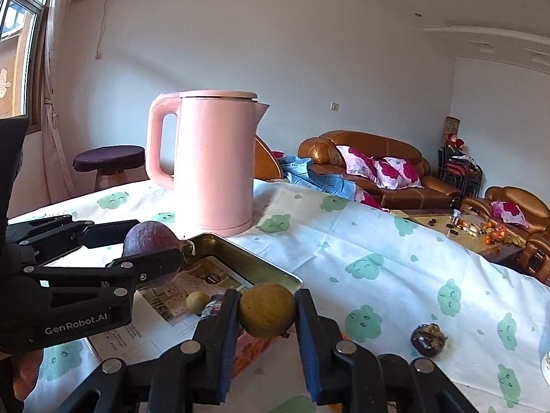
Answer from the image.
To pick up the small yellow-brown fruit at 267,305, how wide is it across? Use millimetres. The real width of the small yellow-brown fruit at 267,305 is roughly 24 millimetres.
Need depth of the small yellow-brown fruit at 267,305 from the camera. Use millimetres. From where the picture was taken, the small yellow-brown fruit at 267,305 is about 103 millimetres away.
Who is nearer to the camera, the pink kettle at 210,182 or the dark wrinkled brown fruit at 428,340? Of the pink kettle at 210,182 and the dark wrinkled brown fruit at 428,340, the camera is closer to the dark wrinkled brown fruit.
